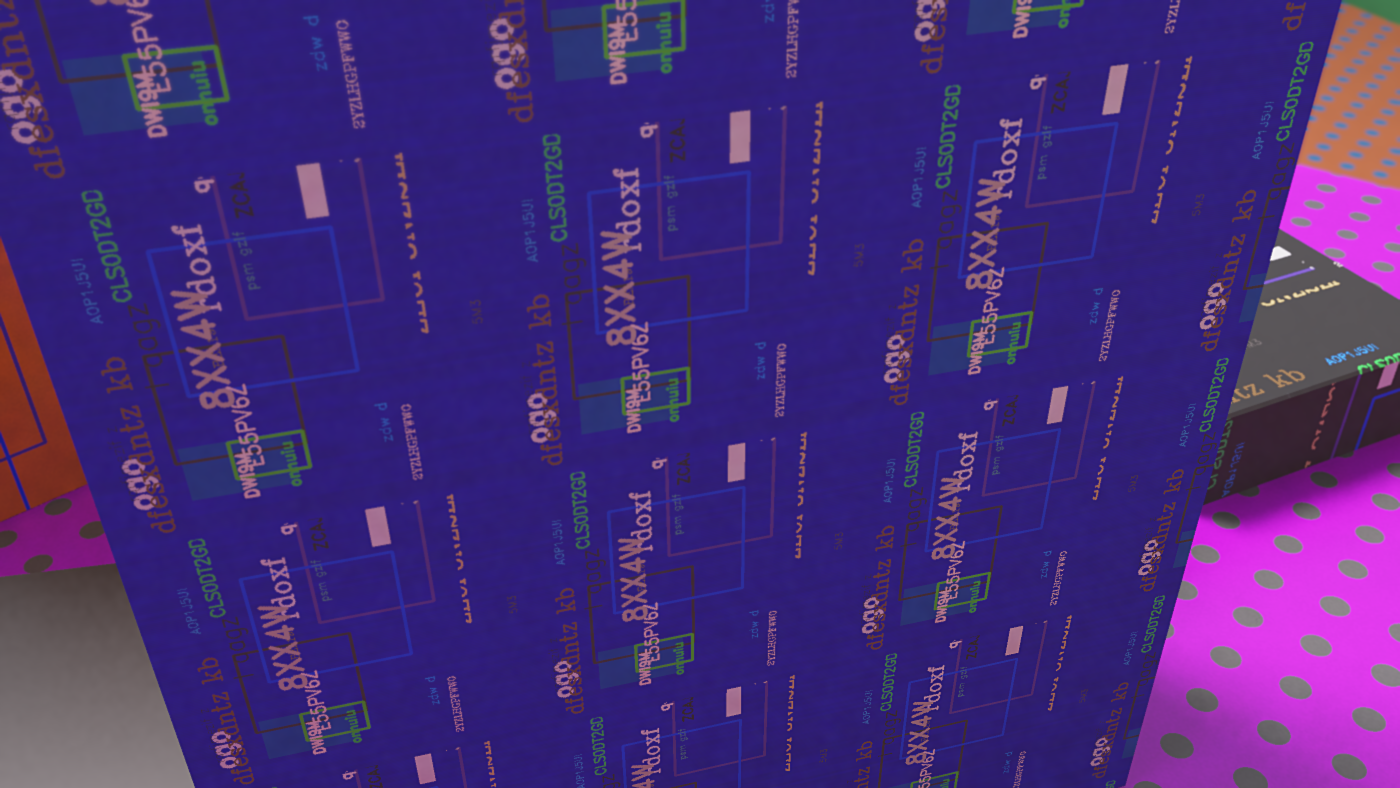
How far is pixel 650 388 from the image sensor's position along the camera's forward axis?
18.5 cm

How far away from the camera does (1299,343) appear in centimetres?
35.3

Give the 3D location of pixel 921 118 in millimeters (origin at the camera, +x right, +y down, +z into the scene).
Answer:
(28, -35, 172)

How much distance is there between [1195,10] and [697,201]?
0.069 metres

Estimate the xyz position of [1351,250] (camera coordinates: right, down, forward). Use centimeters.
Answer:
(21.6, -4.8, 44.9)

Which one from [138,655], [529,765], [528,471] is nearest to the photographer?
[528,471]

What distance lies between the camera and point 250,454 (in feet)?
0.570

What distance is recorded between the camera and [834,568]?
215 millimetres

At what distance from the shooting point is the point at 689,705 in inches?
8.82

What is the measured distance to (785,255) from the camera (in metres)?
0.178

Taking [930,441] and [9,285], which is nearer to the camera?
[930,441]

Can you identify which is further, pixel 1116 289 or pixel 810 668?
pixel 810 668

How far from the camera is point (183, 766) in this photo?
0.250m

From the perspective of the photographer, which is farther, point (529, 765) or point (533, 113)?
point (529, 765)

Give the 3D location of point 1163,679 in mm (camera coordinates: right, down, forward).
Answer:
(102, 63, 298)

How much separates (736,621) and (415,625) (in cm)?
5.1

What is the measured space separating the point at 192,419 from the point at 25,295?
0.025m

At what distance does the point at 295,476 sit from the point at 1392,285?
0.376 meters

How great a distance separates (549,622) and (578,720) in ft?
0.077

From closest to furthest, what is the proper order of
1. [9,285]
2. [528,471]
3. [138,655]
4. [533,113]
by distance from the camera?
[533,113] < [528,471] < [138,655] < [9,285]

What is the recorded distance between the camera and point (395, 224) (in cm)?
16.1

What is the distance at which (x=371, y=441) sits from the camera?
0.582 ft
